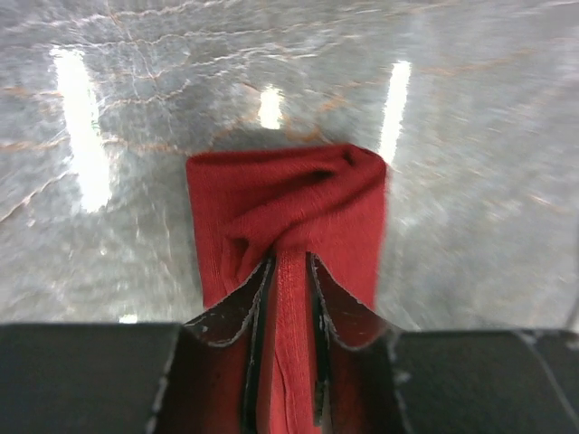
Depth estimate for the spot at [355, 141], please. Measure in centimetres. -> ~16.8 cm.
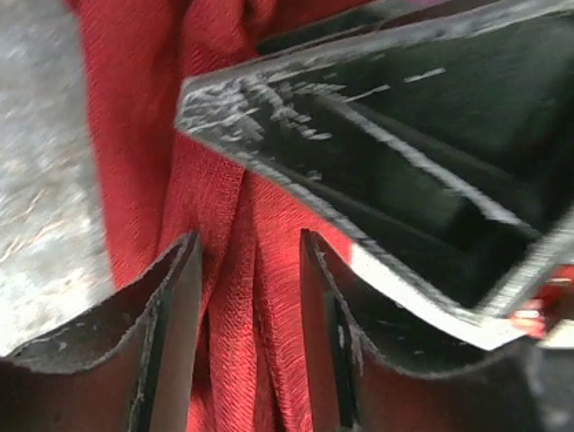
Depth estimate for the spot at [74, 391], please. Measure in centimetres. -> ~4.7 cm.
